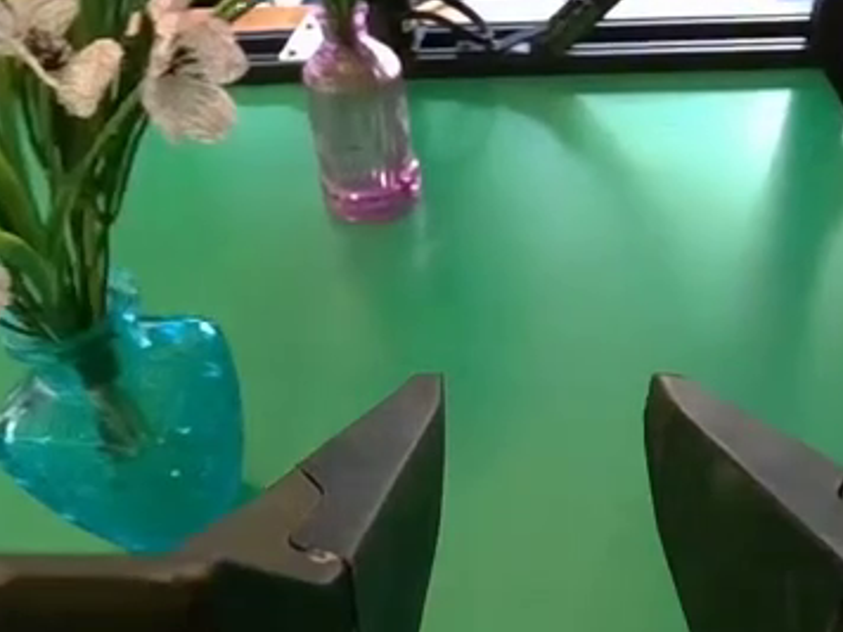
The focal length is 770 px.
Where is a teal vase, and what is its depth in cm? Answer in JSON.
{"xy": [114, 434], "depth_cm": 27.4}
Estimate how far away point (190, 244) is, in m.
0.510
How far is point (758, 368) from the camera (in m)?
0.394
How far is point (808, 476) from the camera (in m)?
0.075
